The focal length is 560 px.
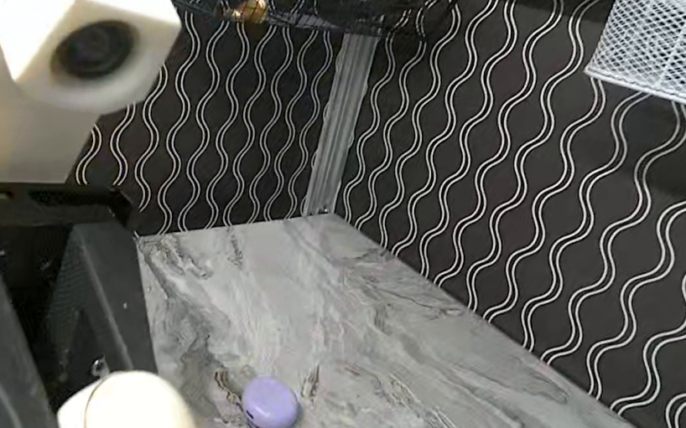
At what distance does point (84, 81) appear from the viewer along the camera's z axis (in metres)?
0.121

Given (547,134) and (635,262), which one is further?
(547,134)

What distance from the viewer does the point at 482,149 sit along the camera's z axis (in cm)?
80.0

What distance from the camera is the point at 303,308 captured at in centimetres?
66.2

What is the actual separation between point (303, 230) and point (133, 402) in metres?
0.728

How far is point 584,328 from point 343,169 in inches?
16.27

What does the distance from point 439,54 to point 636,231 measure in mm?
323

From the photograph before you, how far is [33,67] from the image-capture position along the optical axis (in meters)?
0.109

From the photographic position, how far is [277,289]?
679mm

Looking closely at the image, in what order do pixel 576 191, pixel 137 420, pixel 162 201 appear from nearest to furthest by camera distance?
pixel 137 420 < pixel 576 191 < pixel 162 201

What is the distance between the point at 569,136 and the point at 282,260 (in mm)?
369

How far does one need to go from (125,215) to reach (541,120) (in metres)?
0.652

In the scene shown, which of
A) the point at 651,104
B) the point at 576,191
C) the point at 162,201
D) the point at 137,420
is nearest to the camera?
the point at 137,420

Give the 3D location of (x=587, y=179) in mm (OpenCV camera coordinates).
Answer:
(268, -39, 717)

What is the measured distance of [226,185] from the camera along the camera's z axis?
2.777 ft

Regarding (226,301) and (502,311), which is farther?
(502,311)

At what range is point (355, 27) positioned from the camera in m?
0.778

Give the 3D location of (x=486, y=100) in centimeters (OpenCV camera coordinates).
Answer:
(17.8, -14.1, 79.0)

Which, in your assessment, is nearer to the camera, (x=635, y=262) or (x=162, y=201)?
(x=635, y=262)

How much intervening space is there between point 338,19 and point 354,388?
445mm

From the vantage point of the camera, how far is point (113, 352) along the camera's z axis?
13.9cm

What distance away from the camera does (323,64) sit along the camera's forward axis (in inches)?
34.82

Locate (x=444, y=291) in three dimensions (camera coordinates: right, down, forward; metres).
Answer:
(0.133, 0.101, 0.853)
